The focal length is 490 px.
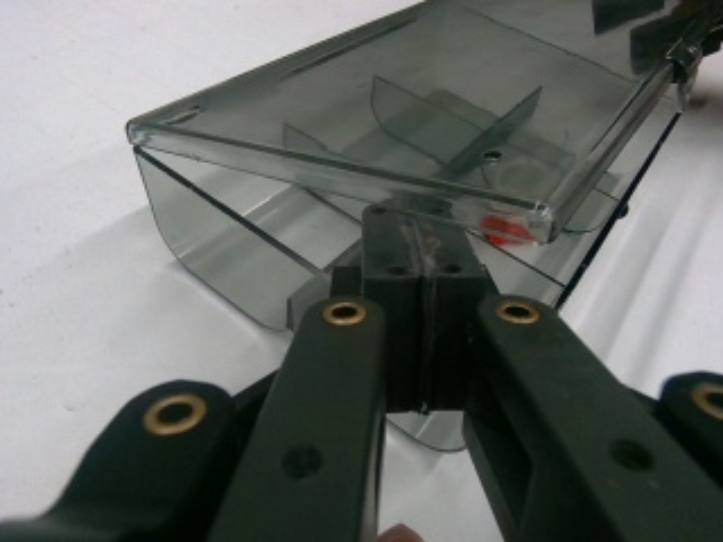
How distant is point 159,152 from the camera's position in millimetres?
147

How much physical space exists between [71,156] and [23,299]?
0.073 meters

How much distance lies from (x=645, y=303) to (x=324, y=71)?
6.07 inches

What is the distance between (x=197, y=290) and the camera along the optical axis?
0.165 m

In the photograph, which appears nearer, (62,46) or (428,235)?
(428,235)

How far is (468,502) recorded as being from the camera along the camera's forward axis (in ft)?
0.427

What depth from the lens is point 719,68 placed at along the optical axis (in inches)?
13.95

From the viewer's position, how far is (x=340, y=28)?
12.28 inches

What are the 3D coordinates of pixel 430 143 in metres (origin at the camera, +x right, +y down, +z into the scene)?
(0.031, -0.057, 0.218)

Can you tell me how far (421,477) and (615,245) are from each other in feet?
0.446

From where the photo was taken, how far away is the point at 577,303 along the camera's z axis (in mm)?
182

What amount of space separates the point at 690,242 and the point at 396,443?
0.556ft

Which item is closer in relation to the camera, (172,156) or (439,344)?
(439,344)

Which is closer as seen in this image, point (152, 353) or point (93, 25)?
point (152, 353)

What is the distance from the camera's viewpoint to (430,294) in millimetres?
84

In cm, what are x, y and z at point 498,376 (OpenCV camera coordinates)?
(1.9, 1.5, 6.8)

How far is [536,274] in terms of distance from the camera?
0.603 ft
